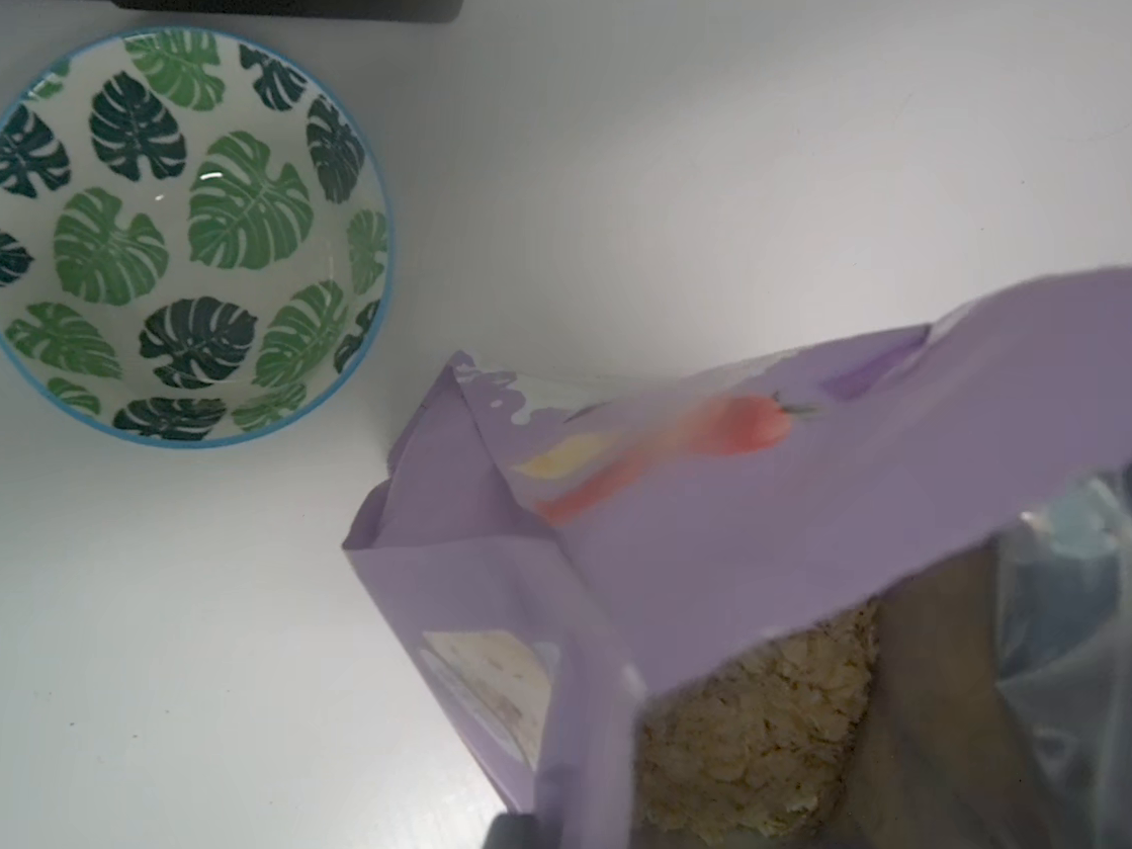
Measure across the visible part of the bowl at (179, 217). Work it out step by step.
Real size ≈ 12.3 cm
Edge pixels: (164, 26), (197, 447)
Size in pixels = √((197 - 164)² + (447 - 26)²) = 422 px
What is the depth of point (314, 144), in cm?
23.2
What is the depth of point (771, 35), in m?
0.303
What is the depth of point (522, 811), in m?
0.139
